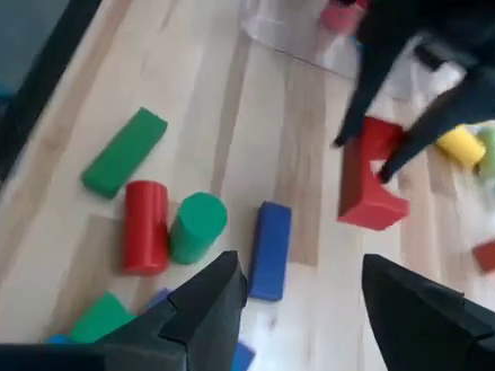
If the green bar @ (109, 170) were knocked straight sideways toward the farther of the photo's left and right edges, which edge would it head for, left or right?
=> right
If each object's y is its pixel distance from the top edge of the image, which is farther from zero, the green bar or the long blue block @ (270, 258)?
=> the long blue block
If things can only be pushed rightward in the camera's view, which of the green round block @ (200, 223) or the green bar should be pushed to widen the gap between them?
=> the green round block
After a horizontal flip of this photo, the gripper would be on which side of the red cylinder @ (147, 193): right or left?
=> left
